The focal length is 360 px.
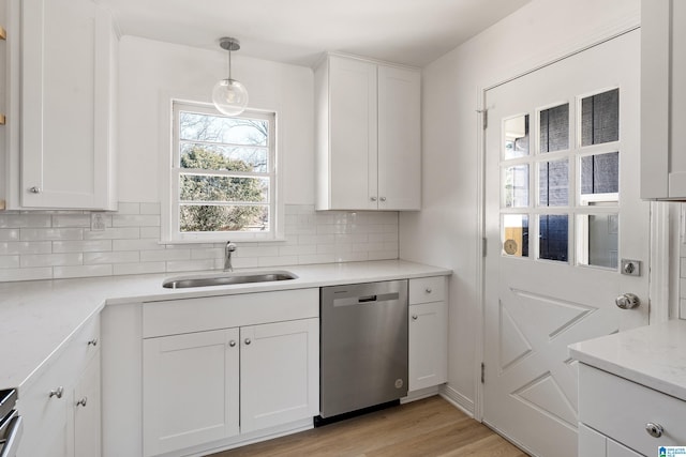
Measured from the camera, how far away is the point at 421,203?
2854mm

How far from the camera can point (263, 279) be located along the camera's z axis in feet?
8.52

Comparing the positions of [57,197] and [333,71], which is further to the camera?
[333,71]

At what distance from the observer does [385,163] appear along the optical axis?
2.71 m

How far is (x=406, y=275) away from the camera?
7.80ft

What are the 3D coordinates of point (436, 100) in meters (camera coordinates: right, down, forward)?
(0.71, -0.97, 2.69)

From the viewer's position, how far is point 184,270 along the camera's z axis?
2.48 metres

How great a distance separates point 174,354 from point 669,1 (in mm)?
2417

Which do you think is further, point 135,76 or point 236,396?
point 135,76

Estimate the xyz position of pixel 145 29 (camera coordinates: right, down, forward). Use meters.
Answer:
(-1.25, -1.26, 2.25)

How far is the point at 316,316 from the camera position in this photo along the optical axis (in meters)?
2.14

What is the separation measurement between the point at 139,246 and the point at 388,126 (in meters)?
1.95

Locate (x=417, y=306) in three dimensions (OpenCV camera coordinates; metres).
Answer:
(0.51, 0.54, 2.44)

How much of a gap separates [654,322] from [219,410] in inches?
82.0

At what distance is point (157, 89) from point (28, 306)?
5.07 ft

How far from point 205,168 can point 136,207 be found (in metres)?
0.53

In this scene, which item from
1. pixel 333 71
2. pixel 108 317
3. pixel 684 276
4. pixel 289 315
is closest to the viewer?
pixel 684 276

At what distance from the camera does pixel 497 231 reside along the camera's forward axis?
219cm

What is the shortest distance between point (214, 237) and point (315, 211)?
2.59 ft

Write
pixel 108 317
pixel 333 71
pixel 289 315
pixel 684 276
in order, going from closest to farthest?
pixel 684 276, pixel 108 317, pixel 289 315, pixel 333 71

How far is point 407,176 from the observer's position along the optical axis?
2.79 meters

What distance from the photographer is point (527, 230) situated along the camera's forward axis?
2.02 m

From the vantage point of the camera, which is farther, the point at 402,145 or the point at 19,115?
the point at 402,145
